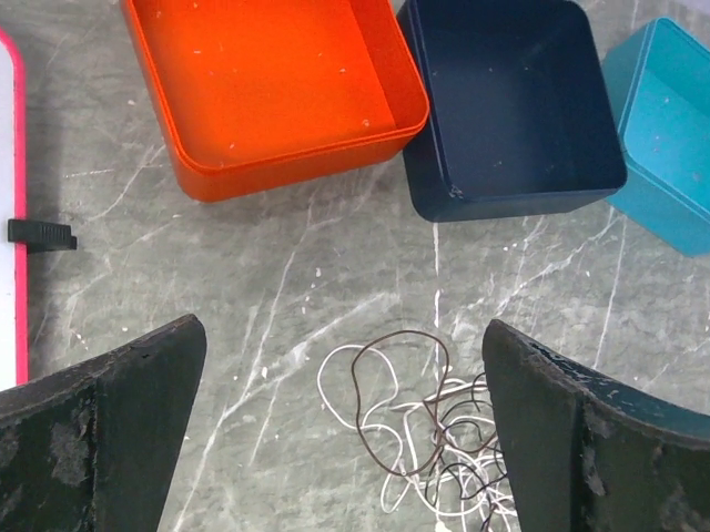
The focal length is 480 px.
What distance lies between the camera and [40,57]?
328 millimetres

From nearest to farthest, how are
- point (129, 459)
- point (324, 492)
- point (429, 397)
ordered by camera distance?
point (129, 459), point (324, 492), point (429, 397)

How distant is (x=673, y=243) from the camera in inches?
19.23

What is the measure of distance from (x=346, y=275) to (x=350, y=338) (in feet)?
0.158

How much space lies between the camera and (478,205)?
1.189 feet

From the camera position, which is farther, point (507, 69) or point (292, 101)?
point (507, 69)

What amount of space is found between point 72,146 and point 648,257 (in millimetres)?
518

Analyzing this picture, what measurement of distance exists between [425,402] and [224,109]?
272 millimetres

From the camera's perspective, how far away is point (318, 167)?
35.3 cm

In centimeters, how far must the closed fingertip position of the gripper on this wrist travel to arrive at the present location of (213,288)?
20.9

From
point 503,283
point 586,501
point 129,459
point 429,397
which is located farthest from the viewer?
point 503,283

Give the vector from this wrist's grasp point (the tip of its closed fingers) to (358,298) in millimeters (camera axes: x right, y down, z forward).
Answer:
(7, 7, 220)

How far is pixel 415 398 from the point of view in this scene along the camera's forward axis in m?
0.368

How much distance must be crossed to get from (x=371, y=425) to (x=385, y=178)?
195mm

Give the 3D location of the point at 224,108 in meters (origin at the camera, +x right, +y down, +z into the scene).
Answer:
(-0.098, -0.119, 0.361)

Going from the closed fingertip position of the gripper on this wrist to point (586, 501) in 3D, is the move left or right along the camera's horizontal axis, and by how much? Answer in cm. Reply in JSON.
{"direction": "right", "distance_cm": 4.3}

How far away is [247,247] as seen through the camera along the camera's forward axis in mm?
349

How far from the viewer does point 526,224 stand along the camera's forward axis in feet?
1.430

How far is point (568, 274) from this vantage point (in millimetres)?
441

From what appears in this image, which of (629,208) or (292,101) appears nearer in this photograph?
(292,101)

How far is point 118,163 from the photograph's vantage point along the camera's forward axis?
0.331 m

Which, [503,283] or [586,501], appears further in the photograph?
[503,283]

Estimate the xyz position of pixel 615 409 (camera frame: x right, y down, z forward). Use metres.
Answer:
(0.042, 0.023, 0.076)

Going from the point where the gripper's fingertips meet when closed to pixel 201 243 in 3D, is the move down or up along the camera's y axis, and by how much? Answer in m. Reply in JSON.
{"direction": "up", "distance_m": 0.034}

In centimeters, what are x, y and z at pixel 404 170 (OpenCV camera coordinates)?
(4.2, -8.1, 40.5)

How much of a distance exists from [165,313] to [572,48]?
0.426 m

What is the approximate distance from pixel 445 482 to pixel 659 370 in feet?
0.826
